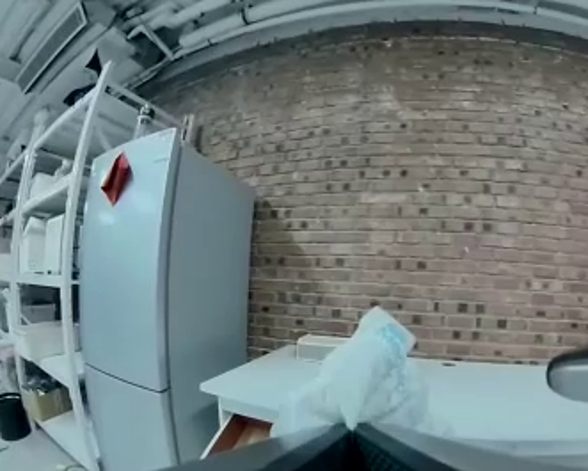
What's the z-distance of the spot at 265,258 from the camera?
about 1.31 metres

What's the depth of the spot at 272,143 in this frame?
about 1.41 metres

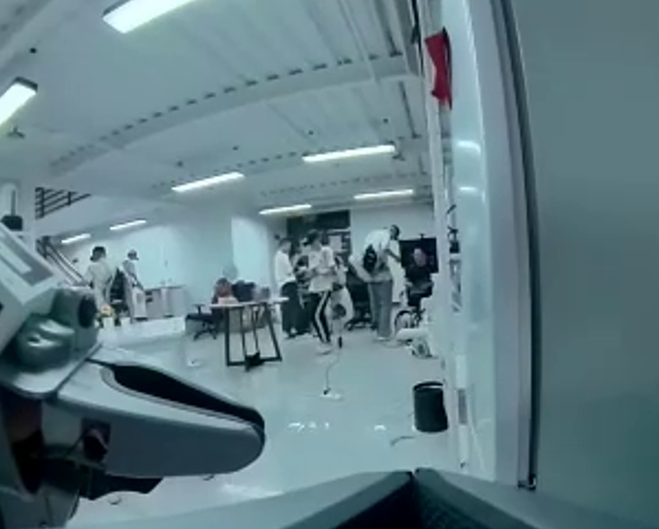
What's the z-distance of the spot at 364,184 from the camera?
about 3.92 metres

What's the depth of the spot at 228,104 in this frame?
about 3.41 metres

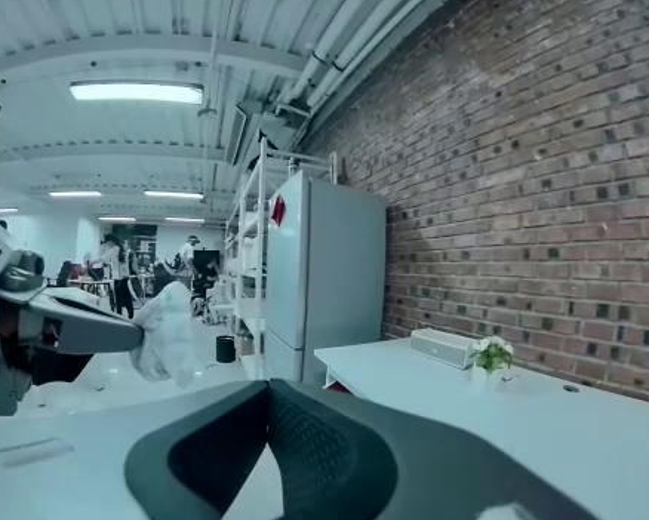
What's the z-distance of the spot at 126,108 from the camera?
about 1.70 metres

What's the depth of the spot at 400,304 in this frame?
about 1.22 metres

